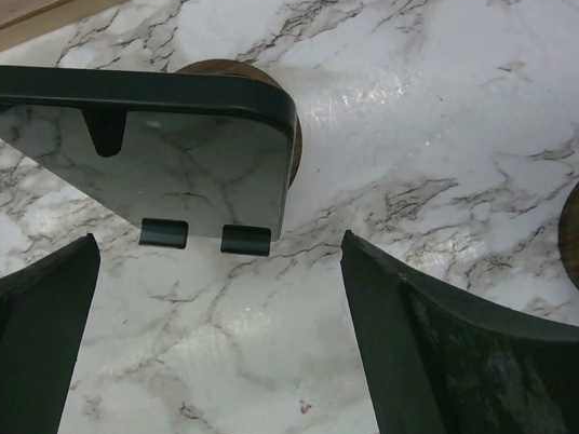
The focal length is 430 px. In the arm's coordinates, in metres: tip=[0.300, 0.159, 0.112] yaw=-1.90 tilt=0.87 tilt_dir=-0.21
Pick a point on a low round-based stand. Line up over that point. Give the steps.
Low round-based stand: pixel (215, 66)
Going straight down, the gripper lands at: (242, 231)
Gap right in the picture: about -0.017 m
Gap up in the picture: about 0.089 m
Picture right, in the arm's axes = (cos(yaw), sin(yaw)) = (cos(-1.90), sin(-1.90)) = (-0.323, -0.946)
Picture up, in the arm's axes = (-sin(yaw), cos(yaw)) = (0.946, -0.323)
Move = gap right * picture right + gap up * picture up = -0.017 * (-0.323, -0.946) + 0.089 * (0.946, -0.323) = (0.090, -0.013) m
Target = tip + move = (0.300, 0.159) + (0.090, -0.013) = (0.390, 0.146) m
Length of the move = sqrt(0.090^2 + (-0.013)^2) = 0.091 m
Lined up before moving (within 0.02 m)? 0.091 >= 0.02, so no
